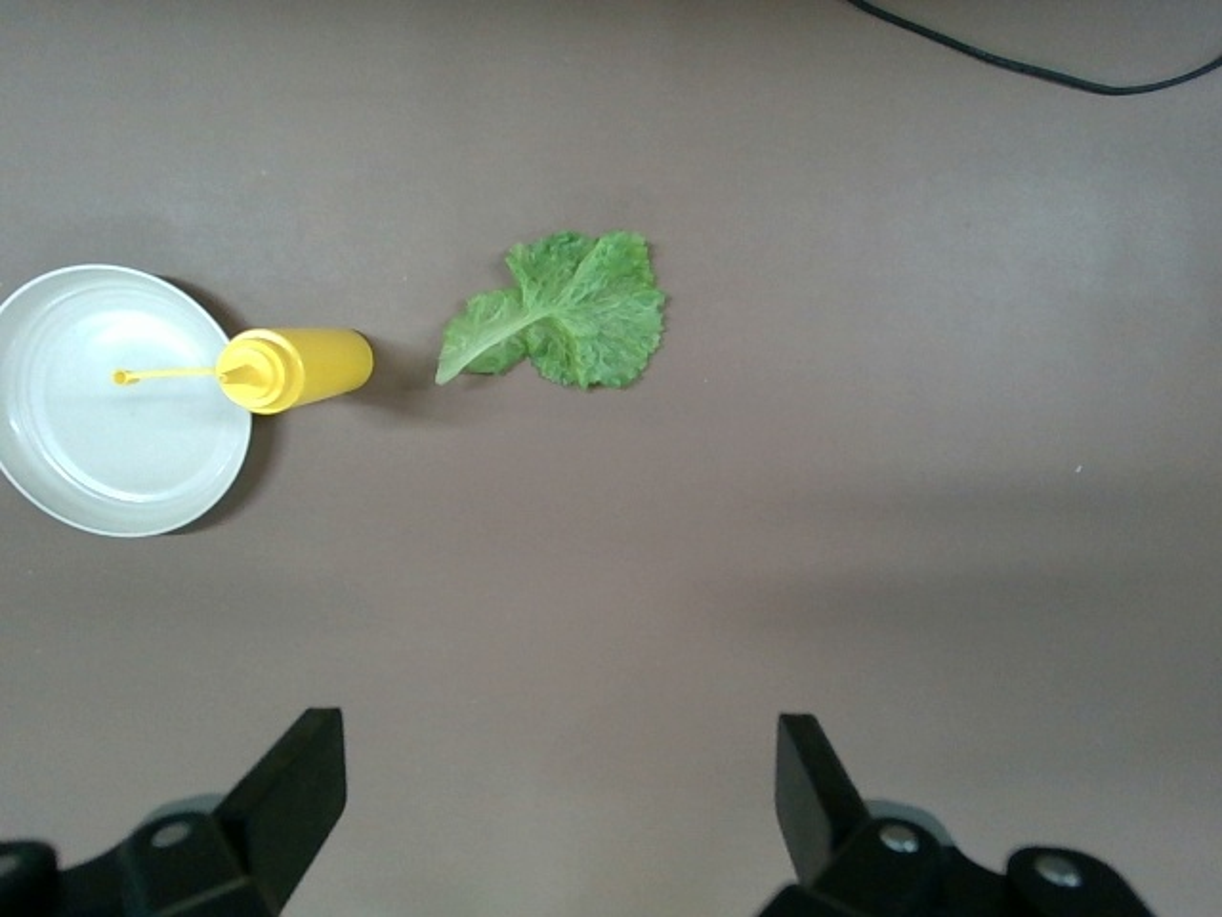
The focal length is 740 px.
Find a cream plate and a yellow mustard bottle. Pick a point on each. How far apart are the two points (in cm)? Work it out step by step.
Cream plate: pixel (79, 421), depth ≈ 55.2 cm
Yellow mustard bottle: pixel (296, 369), depth ≈ 41.8 cm
Offset across the image ≈ 22.5 cm
Depth offset = 55.2 − 41.8 = 13.4 cm
Total distance = √(offset across the image² + depth offset²) = √(22.5² + 13.4²) = 26.2 cm
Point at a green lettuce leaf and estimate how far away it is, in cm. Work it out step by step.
Location: (558, 312)
Opposite edges: (467, 305), (664, 312)
Size in the image = √((664 − 467)² + (312 − 305)²) = 197 px
True size ≈ 14.2 cm
Distance = focal length × true size ÷ size in the image = 740 × 14.2 ÷ 197 = 53.3 cm
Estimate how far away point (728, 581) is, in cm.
57.9
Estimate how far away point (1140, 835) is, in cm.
61.6
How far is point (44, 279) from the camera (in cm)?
51.6
